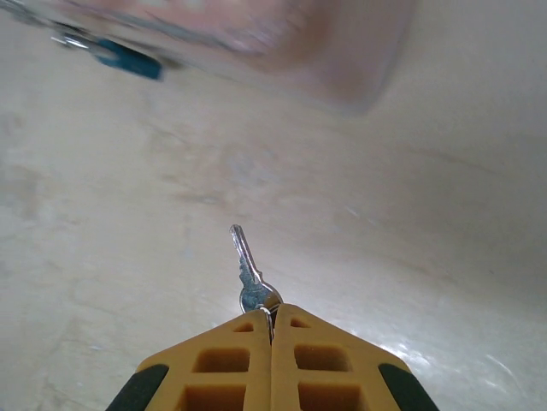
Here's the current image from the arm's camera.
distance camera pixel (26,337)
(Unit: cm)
About 27 cm from the camera.
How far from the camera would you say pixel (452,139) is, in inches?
Roughly 5 in from the viewpoint.
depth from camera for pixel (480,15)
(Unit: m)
That's 0.12 m.
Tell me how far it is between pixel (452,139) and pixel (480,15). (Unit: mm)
About 44 mm apart.
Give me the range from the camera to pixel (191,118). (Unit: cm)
Roughly 18 cm from the viewpoint.
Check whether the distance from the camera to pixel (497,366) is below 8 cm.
No.
